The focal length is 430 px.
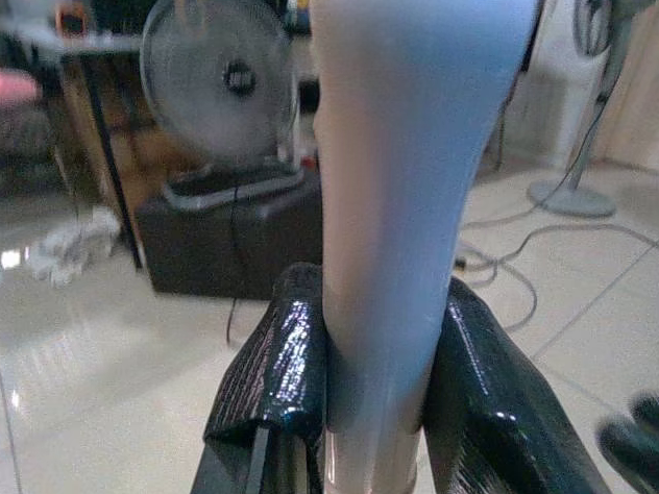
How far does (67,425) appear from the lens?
0.846m

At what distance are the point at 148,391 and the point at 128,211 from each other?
0.530m

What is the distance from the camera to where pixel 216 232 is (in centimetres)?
100.5

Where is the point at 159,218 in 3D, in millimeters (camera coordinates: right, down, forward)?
(-393, -66, 991)

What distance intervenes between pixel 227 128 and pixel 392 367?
989mm

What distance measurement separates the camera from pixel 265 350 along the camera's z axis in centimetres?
6.2

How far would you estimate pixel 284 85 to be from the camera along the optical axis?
1056 millimetres

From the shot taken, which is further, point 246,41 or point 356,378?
point 246,41

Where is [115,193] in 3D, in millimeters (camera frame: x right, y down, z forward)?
(-563, -141, 1127)

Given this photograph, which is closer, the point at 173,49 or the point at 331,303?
the point at 331,303

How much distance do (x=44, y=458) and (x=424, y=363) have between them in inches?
38.69

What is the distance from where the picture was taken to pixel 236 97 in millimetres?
970

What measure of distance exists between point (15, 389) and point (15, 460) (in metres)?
0.167

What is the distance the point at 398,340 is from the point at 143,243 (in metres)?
1.072

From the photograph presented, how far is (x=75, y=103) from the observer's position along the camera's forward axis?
1.199m

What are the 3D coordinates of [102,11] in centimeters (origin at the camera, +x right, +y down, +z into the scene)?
(-56.4, -58.5, 106.3)

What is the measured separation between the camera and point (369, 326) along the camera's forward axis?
6.4 centimetres

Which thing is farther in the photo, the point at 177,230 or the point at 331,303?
the point at 177,230

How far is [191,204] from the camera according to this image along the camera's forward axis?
0.980 metres

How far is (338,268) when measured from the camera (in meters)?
0.063

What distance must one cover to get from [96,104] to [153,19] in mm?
277
